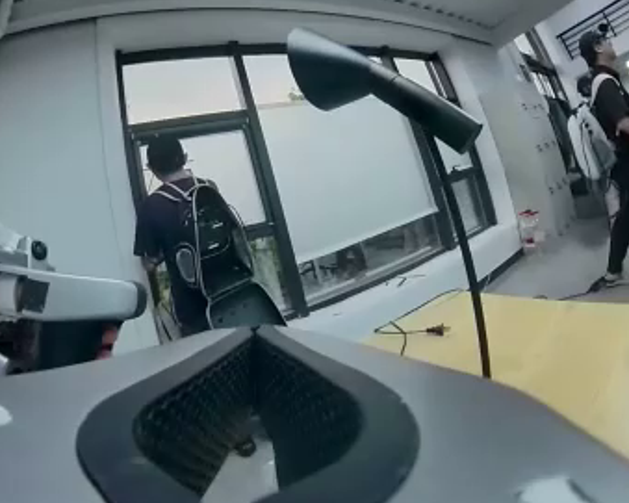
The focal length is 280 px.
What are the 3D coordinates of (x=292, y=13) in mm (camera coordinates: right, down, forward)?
(-97, -1907, 1784)

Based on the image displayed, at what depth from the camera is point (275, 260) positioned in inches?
80.72

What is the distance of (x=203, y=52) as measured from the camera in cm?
176.3

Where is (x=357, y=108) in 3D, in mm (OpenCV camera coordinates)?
(441, -1303, 2428)

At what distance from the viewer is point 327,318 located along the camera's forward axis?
1986 millimetres

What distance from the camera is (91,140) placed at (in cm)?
121.1

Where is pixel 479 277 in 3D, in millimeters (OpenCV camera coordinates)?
(1559, 285, 2624)

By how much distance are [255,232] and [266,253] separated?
171 millimetres

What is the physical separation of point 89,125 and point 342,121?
2.00 meters

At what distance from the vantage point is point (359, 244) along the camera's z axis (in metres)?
2.43

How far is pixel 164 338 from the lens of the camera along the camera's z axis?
1.46 metres

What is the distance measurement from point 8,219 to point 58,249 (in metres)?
0.37

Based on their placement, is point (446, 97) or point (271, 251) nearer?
point (271, 251)

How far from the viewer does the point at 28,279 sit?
0.395 feet

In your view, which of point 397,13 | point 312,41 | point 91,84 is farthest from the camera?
point 397,13

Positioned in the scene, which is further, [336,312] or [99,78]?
[336,312]

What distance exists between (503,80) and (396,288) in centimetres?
348.3

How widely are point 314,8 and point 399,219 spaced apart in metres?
2.00

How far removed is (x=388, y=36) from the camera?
2.42m

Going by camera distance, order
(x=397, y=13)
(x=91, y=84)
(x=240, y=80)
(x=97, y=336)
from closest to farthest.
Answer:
(x=97, y=336) → (x=91, y=84) → (x=240, y=80) → (x=397, y=13)

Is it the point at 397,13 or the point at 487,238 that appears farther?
the point at 487,238

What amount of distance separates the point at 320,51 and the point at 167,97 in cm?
190.2

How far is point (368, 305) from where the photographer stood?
2066 mm
